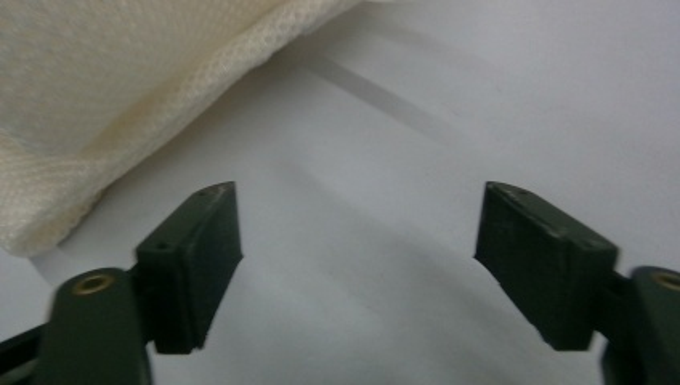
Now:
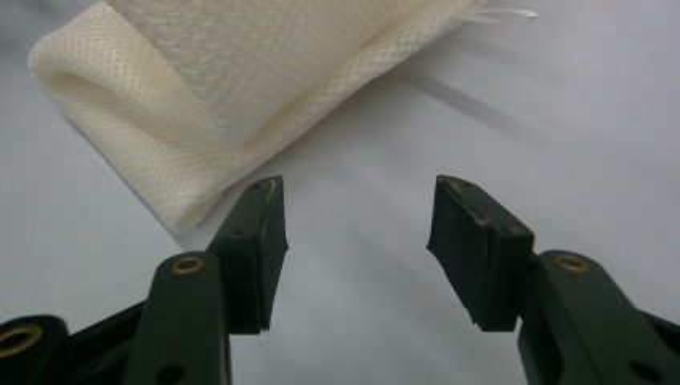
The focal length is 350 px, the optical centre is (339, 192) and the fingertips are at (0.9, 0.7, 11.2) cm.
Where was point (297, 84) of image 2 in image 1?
[147, 78]
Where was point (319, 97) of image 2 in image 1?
[184, 91]
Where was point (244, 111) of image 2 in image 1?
[68, 116]
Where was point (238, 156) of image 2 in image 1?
[85, 165]
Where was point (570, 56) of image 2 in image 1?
[487, 41]
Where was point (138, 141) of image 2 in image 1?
out of view
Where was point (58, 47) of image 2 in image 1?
out of view
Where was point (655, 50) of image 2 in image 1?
[571, 36]
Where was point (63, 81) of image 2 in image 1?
out of view
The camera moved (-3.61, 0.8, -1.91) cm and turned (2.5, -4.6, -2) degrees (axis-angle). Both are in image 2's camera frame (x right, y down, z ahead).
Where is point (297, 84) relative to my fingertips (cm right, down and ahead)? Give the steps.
Match in image 1: (147, 78)
Lens distortion: small
Without the rotation = (147, 78) rotated by (-2.5, 4.6, 2) degrees = (188, 93)
Parallax in x = 188 − 297 = -109 px
Pixels from centre = 188 − 339 = -151 px
Depth = (focal length × move right − pixels from centre × move ahead) / parallax = (350 × (-3.61) − (-151) × (-1.91)) / (-109) = (-1263.5 − 288.41) / (-109) = -1551.91 / (-109) = 14.2 cm
Right of the camera = (x − centre x) × depth / focal length = (297 − 339) × 14.2 / 350 = -1.7 cm
Down from the camera = (y − centre y) × depth / focal length = (84 − 192) × 14.2 / 350 = -4.4 cm
Offset = (right, down, depth) − fingertips = (-1.7, -4.4, 14.2) − (0.9, 0.7, 11.2) = (-2.6, -5.1, 3.0) cm
Between the fingers? no
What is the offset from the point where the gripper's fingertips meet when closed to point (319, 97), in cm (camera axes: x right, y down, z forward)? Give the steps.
Match in image 1: (184, 91)
Lens distortion: small
Without the rotation = (184, 91) rotated by (-2.5, 4.6, 2) degrees = (221, 106)
Parallax in x = 221 − 319 = -98 px
Pixels from centre = 221 − 339 = -118 px
Depth = (focal length × move right − pixels from centre × move ahead) / parallax = (350 × (-3.61) − (-118) × (-1.91)) / (-98) = (-1263.5 − 225.38) / (-98) = -1488.88 / (-98) = 15.2 cm
Right of the camera = (x − centre x) × depth / focal length = (319 − 339) × 15.2 / 350 = -0.9 cm
Down from the camera = (y − centre y) × depth / focal length = (97 − 192) × 15.2 / 350 = -4.1 cm
Offset = (right, down, depth) − fingertips = (-0.9, -4.1, 15.2) − (0.9, 0.7, 11.2) = (-1.8, -4.8, 4.0) cm
Between the fingers? no
